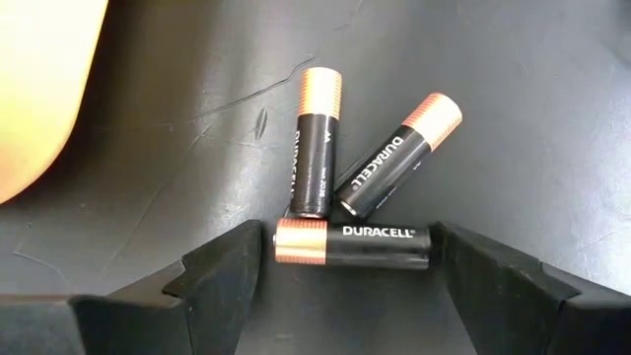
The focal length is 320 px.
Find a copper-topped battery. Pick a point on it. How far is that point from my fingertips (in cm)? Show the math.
Where the fingertips would meet: at (347, 237), depth ≈ 11.0 cm
Copper-topped battery: at (320, 87), depth ≈ 10.9 cm
Forward = object depth − fingertip depth = 10.9 − 11.0 = -0.1 cm
Right of the fingertips ≈ -0.9 cm
Down from the fingertips ≈ -5.1 cm
Straight-line distance = √(forward² + right² + down²) = √((-0.1)² + (-0.9)² + (-5.1)²) = 5.2 cm
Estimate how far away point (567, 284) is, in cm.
6.3
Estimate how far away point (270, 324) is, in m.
0.109
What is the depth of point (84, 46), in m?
0.116
